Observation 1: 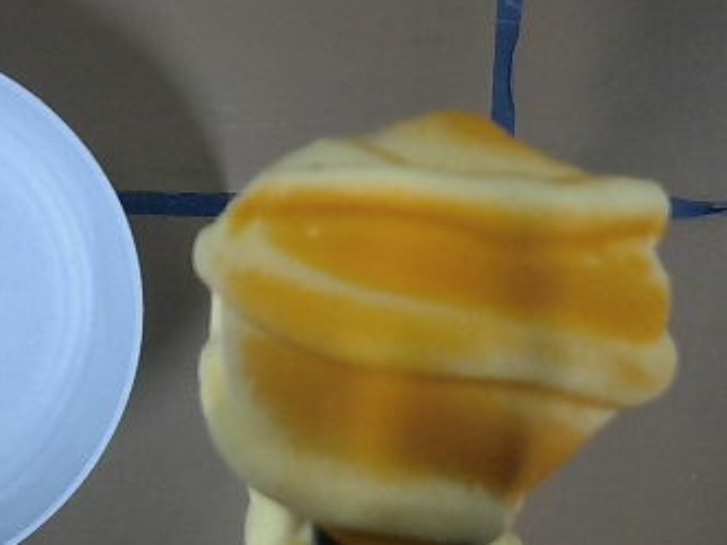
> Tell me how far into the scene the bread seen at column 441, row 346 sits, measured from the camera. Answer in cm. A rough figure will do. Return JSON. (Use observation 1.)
{"value_cm": 14}
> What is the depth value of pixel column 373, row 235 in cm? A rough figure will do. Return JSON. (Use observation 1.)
{"value_cm": 14}
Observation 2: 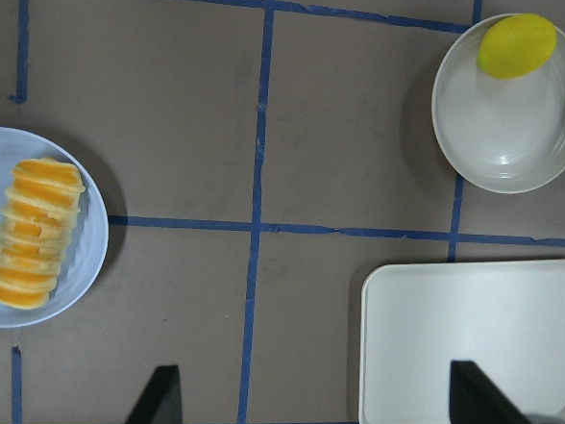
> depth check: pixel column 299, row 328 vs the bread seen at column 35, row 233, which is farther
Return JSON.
{"value": "pixel column 299, row 328"}
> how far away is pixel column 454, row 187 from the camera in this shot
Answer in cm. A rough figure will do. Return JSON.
{"value_cm": 53}
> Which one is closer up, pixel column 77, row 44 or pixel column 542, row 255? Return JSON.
{"value": "pixel column 77, row 44"}
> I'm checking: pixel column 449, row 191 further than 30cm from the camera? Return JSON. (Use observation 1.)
{"value": false}
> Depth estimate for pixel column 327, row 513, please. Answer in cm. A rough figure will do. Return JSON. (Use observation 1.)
{"value_cm": 14}
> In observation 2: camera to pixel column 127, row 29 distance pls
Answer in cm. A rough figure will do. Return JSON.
{"value_cm": 45}
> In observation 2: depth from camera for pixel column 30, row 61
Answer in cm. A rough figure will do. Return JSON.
{"value_cm": 44}
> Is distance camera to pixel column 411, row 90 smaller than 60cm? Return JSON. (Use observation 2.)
{"value": true}
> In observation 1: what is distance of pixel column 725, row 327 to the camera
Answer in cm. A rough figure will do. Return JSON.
{"value_cm": 45}
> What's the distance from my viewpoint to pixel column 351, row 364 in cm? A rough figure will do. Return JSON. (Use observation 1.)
{"value_cm": 14}
